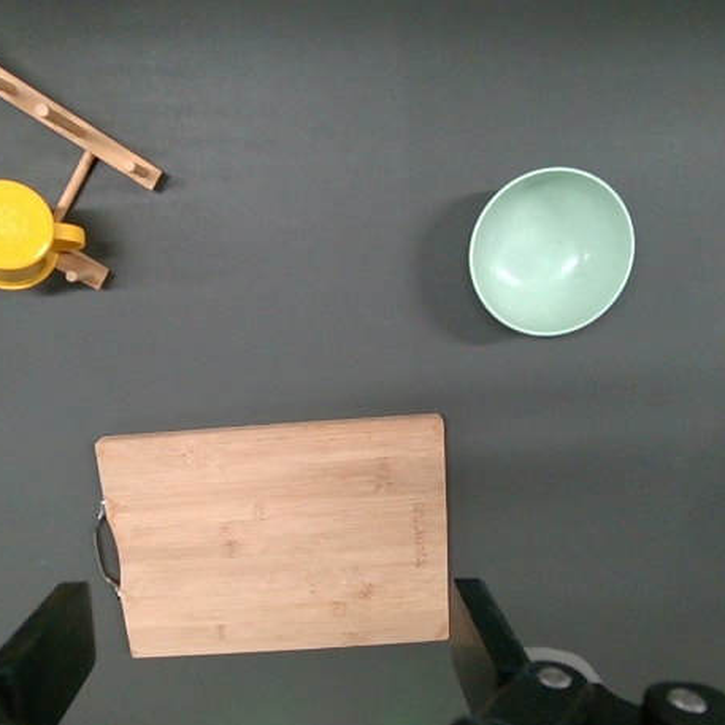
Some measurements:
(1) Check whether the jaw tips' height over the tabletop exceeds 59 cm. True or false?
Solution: False
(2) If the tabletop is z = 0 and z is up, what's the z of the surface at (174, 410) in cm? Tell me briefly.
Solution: Its height is 0.0 cm.
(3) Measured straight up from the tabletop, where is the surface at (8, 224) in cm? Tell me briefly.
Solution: Its height is 10.3 cm.
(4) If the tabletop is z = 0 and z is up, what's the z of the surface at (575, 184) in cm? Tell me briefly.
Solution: It's 3.7 cm up.
